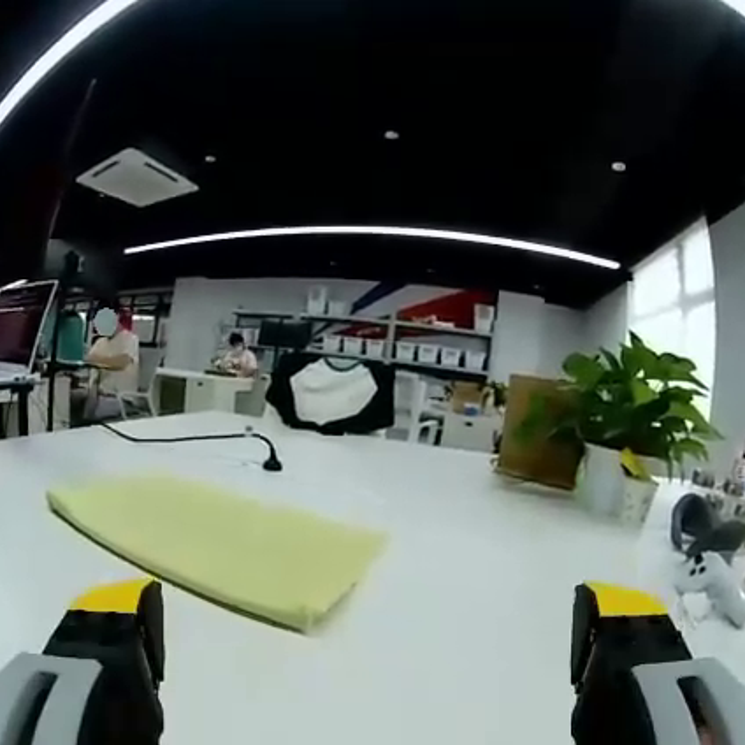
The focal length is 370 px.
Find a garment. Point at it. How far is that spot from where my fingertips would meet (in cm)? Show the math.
Where the fingertips would meet: pixel (398, 572), depth ~ 12.8 cm
Garment: pixel (324, 396), depth ~ 131.2 cm
Forward = object depth - fingertip depth = 131.2 - 12.8 = 118.4 cm
Right of the fingertips ~ -16.6 cm
Down from the fingertips ~ -14.3 cm
Straight-line distance = sqrt(forward**2 + right**2 + down**2) = sqrt(118.4**2 + (-16.6)**2 + (-14.3)**2) = 120.4 cm
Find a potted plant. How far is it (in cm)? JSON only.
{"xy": [636, 394], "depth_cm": 51.2}
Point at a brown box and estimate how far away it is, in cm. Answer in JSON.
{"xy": [545, 461], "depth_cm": 81.9}
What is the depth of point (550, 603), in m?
0.30
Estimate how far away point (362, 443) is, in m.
1.07
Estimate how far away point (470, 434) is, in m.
2.93
